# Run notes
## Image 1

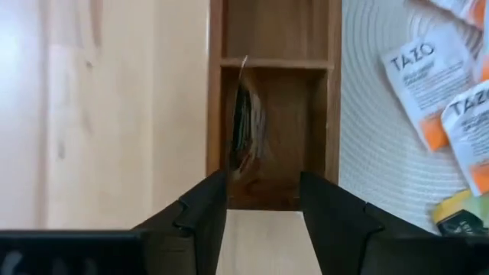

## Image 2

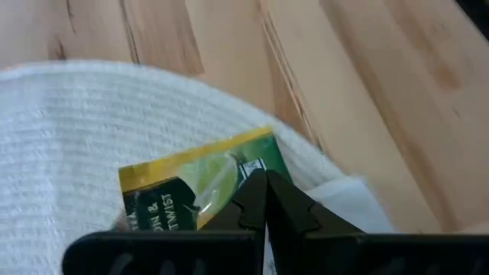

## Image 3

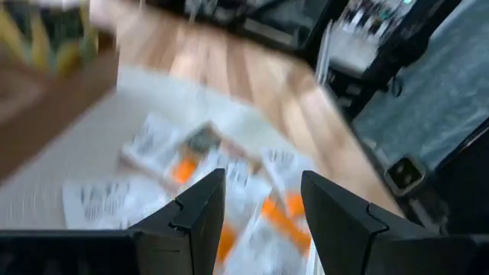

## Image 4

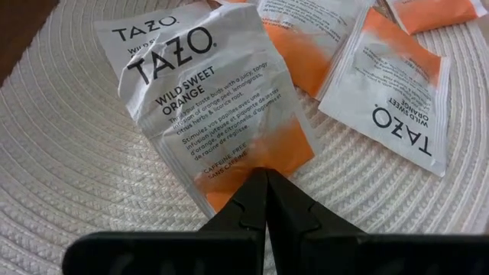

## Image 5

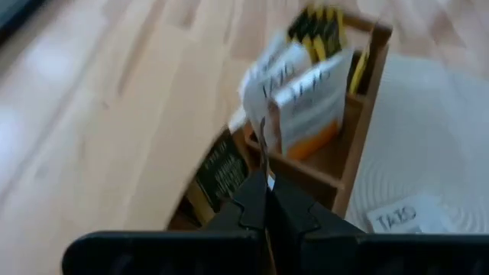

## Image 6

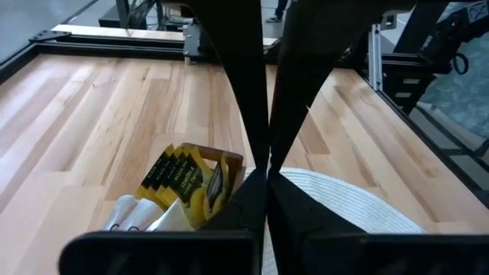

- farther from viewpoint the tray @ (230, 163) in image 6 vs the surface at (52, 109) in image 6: The surface at (52, 109) in image 6
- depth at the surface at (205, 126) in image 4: 98 mm
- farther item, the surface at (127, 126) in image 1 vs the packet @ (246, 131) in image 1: The surface at (127, 126) in image 1
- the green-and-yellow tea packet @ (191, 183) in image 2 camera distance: 107 mm
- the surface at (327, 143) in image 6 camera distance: 401 mm
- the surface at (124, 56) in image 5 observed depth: 280 mm
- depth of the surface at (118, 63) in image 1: 200 mm
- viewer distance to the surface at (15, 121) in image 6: 365 mm
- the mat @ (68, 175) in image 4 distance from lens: 103 mm
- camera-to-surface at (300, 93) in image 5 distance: 159 mm
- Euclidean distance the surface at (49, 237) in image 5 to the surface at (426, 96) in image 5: 375 mm
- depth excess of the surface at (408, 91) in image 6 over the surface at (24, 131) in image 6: 343 mm
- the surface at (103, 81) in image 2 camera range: 133 mm
